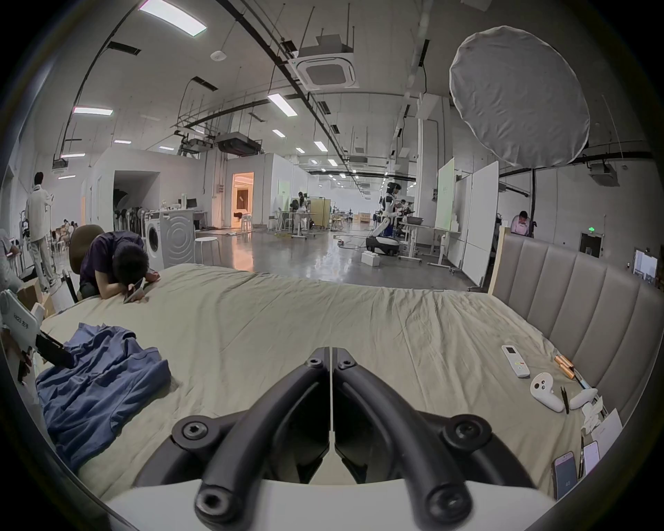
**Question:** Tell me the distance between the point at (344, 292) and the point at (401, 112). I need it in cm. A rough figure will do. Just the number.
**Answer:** 670

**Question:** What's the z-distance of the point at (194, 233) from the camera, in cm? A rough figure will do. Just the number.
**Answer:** 233

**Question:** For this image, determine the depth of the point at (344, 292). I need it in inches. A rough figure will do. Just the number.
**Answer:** 34

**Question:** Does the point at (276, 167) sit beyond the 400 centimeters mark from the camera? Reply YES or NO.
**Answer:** YES

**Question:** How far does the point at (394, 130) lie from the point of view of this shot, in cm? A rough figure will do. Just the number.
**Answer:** 584

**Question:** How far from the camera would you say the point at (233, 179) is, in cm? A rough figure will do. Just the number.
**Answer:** 662

